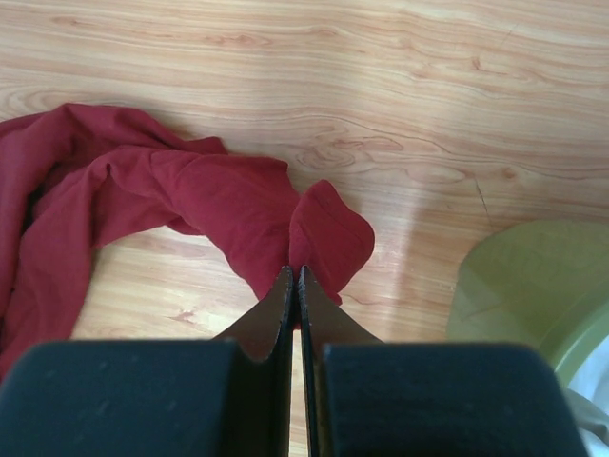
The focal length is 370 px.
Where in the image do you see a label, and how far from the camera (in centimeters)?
I don't see the label anywhere in the frame.
closest to cam between the red shirt at [190, 200] and pixel [291, 106]?
The red shirt at [190, 200]
From where this photo was taken, how far away is pixel [500, 48]? Roughly is fine.
26 centimetres
